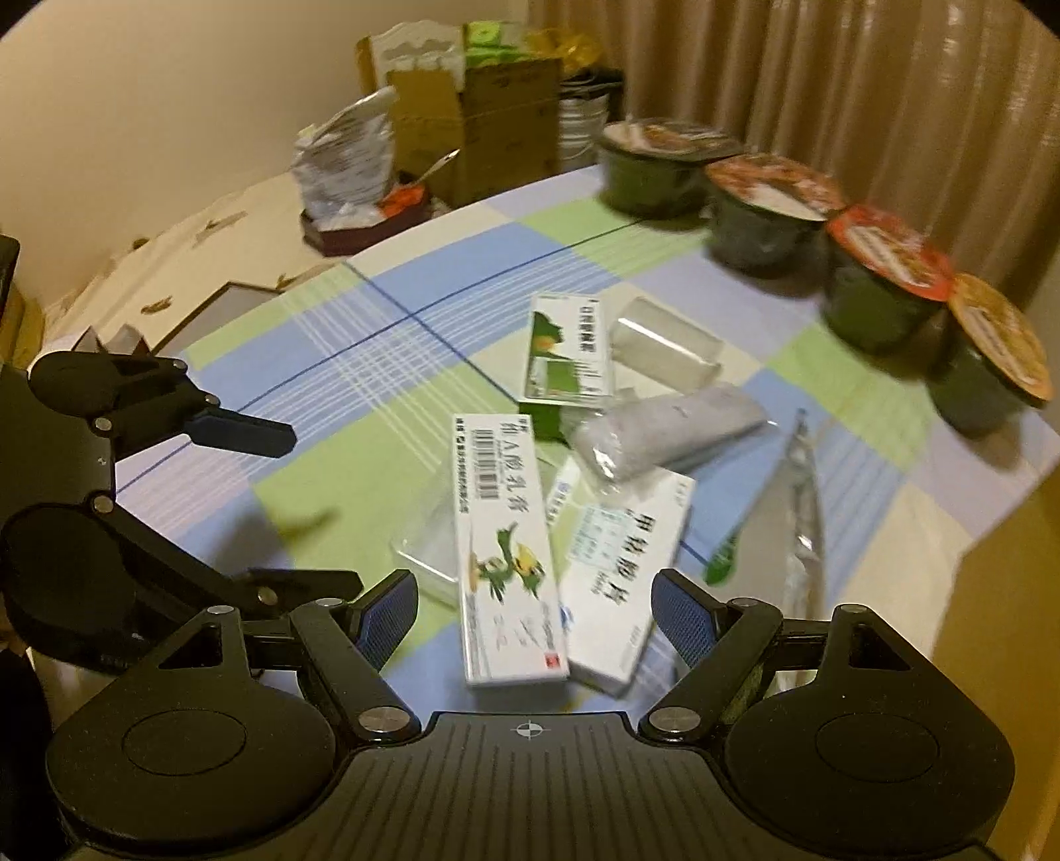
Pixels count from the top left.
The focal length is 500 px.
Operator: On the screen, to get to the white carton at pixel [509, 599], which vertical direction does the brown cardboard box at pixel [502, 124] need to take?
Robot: Down
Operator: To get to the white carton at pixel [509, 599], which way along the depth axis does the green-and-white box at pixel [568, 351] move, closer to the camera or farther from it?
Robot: Closer
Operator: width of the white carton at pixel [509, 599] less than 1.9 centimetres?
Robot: Nope
